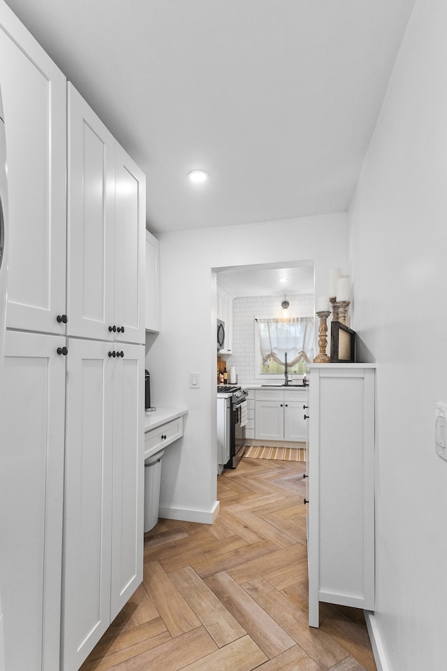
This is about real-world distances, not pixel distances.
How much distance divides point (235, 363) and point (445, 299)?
521cm

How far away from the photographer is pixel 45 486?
1.16 meters

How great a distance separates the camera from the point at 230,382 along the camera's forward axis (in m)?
5.68

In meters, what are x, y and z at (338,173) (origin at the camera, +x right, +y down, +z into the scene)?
(0.68, -0.96, 2.18)

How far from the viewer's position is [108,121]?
5.57 ft

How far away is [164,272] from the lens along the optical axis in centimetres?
307

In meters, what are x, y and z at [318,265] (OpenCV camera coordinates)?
(0.72, -0.52, 2.77)

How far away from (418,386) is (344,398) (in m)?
0.70

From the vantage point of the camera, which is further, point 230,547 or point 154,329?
point 154,329

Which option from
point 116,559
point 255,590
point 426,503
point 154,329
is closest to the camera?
point 426,503

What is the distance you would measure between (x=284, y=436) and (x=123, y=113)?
447cm

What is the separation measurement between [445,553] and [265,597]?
4.76ft

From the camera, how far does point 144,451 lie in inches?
86.4

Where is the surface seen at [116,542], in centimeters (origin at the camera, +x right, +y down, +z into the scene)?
(-47, 91, 162)

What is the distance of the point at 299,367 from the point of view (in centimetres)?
578

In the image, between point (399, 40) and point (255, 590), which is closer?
point (399, 40)

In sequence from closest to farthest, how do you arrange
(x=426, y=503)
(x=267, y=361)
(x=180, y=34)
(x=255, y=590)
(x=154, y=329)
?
1. (x=426, y=503)
2. (x=180, y=34)
3. (x=255, y=590)
4. (x=154, y=329)
5. (x=267, y=361)

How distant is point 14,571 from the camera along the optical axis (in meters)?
1.02

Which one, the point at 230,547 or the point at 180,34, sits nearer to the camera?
the point at 180,34

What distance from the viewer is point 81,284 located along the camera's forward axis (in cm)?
137

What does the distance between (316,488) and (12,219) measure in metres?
1.67

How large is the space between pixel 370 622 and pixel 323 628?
0.74 feet

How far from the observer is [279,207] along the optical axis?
2.64 meters
